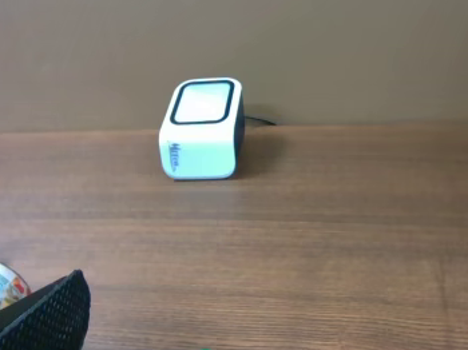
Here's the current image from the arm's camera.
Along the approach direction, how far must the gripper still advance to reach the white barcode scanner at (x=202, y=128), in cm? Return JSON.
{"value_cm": 38.6}
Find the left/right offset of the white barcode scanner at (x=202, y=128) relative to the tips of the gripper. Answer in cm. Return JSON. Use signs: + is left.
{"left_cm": 11.3}
